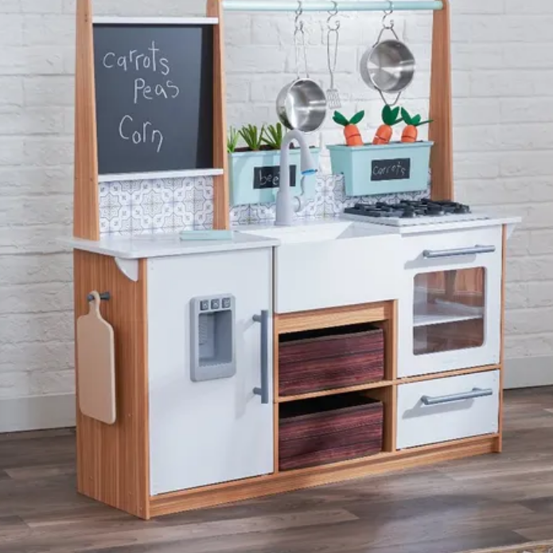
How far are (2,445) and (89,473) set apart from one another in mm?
602

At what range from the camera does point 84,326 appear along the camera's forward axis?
12.0 feet

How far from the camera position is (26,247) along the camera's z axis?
437 centimetres

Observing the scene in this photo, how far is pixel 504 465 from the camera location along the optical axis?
4.04 metres

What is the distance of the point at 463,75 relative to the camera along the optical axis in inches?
190

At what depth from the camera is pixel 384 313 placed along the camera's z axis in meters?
3.93

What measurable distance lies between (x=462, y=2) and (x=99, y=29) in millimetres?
1557

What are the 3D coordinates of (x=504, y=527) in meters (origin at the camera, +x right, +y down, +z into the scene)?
(0.56, 0.62, 3.47)

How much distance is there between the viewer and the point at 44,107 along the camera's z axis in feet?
14.2

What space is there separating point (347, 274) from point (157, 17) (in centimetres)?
86

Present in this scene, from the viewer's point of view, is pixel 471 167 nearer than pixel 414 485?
No

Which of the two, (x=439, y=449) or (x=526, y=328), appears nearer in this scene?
(x=439, y=449)

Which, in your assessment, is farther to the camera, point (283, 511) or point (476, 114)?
point (476, 114)

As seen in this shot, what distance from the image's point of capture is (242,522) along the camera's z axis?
3537mm

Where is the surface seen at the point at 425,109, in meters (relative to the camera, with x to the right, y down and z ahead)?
(0.50, -0.57, 4.79)

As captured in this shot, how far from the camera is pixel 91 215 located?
3.72 meters

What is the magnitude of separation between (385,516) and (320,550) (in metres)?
0.32

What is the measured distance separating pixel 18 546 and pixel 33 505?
319mm

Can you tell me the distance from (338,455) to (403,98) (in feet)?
4.57

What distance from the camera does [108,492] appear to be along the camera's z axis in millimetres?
3666

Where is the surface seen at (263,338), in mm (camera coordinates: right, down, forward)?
(-33, 161, 3679)
